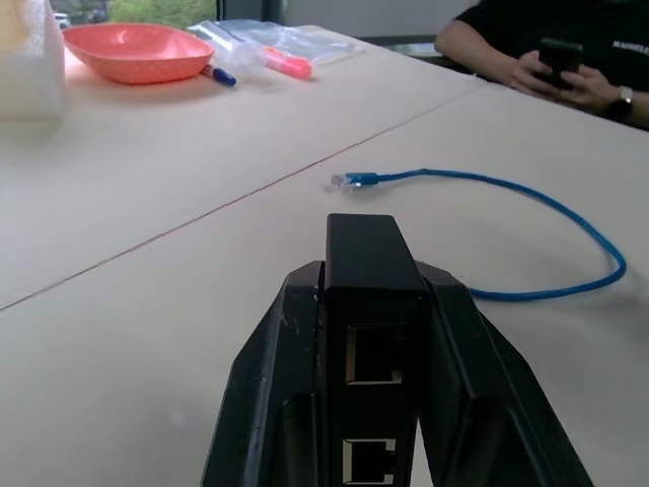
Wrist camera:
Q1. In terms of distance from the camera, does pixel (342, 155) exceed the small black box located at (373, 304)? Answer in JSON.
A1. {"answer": true}

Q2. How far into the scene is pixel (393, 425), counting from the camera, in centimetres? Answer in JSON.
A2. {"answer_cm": 7.7}

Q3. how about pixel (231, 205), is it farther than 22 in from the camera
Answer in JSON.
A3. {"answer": false}

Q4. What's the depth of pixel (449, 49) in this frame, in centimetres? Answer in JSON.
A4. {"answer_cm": 92.0}

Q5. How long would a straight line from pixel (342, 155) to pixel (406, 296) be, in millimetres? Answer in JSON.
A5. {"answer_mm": 280}

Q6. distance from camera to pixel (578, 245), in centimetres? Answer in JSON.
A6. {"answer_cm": 27.5}

